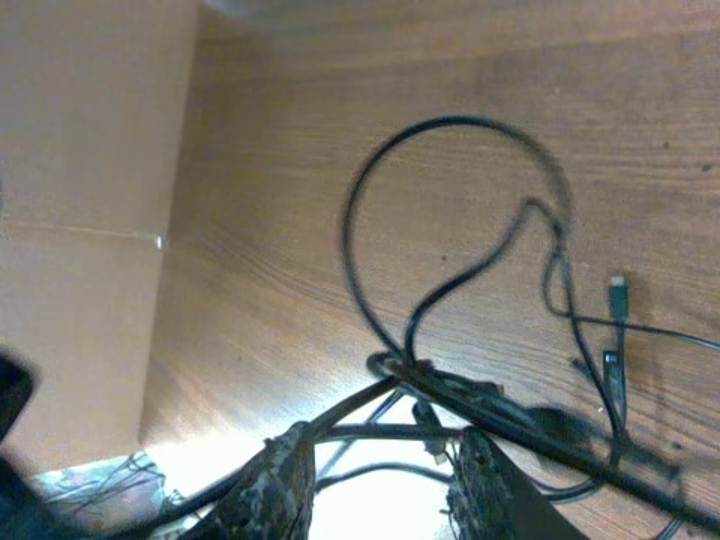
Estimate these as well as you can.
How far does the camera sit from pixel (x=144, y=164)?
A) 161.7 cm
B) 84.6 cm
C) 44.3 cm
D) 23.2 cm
B
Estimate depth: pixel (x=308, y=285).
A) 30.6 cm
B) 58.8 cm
B
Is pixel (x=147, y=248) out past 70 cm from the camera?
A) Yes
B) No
A
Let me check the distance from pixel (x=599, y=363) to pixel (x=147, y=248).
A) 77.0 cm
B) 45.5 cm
A
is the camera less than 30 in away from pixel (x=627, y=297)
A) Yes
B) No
A
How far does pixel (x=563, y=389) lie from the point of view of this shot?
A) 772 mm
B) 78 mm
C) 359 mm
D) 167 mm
C
